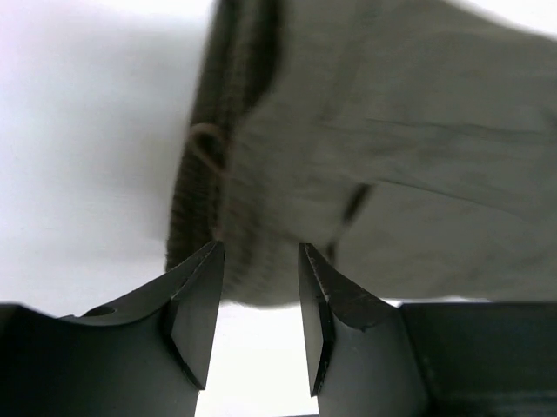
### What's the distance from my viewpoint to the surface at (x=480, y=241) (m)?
0.275 m

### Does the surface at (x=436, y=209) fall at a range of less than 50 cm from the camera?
Yes

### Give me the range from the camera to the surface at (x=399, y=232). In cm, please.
25.0 cm

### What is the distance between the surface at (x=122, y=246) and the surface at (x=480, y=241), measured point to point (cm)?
27.7 cm

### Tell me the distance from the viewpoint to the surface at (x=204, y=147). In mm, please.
194 mm

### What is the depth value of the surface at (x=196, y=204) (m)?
0.209 m

